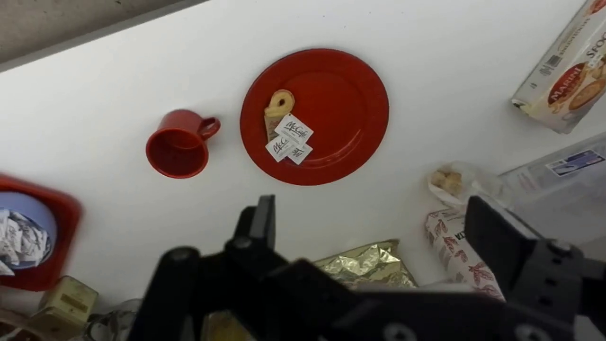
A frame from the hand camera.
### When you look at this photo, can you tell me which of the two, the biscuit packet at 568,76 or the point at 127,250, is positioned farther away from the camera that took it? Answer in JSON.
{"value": "point at 127,250"}

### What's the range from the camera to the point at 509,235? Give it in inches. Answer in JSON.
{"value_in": 5.0}

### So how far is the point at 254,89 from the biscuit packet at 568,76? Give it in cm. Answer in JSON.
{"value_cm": 48.5}

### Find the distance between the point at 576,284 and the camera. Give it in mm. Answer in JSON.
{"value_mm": 94}

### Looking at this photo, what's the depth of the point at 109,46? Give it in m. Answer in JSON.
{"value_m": 0.503}

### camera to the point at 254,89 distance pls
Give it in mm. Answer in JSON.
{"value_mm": 552}

